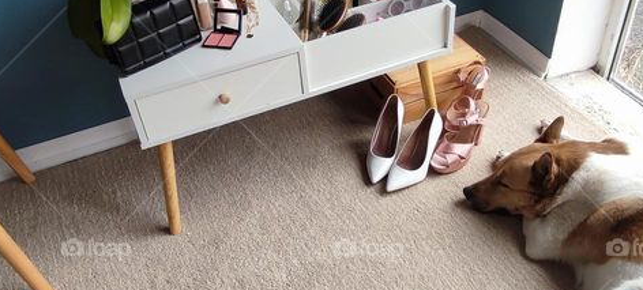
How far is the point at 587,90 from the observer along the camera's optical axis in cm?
207

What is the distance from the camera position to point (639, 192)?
133cm

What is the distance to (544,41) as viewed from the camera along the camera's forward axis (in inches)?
82.0

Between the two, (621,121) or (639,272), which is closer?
(639,272)

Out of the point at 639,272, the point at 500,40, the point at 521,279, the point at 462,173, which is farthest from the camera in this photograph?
the point at 500,40

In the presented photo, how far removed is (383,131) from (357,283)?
53 cm

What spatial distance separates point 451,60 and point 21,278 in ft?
4.55

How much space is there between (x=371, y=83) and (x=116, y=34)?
0.93m

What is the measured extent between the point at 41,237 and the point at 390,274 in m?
0.96

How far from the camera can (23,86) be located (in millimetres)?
1720

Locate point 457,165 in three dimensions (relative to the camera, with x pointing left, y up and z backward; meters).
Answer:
(-0.40, -0.06, -1.75)

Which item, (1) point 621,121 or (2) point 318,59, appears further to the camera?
(1) point 621,121

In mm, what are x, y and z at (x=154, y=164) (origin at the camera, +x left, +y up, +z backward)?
(520, -59, -1891)

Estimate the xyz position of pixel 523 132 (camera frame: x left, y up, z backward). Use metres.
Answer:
(-0.65, 0.04, -1.90)

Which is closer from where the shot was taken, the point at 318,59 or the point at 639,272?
the point at 639,272

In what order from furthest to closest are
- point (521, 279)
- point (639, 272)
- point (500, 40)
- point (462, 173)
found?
1. point (500, 40)
2. point (462, 173)
3. point (521, 279)
4. point (639, 272)

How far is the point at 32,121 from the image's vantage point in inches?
70.7

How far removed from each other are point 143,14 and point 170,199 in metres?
0.51

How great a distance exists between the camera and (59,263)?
1609mm

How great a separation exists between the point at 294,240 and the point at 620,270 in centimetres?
79

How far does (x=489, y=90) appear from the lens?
2.09 metres

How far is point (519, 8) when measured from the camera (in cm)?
216

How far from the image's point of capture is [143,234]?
1664mm
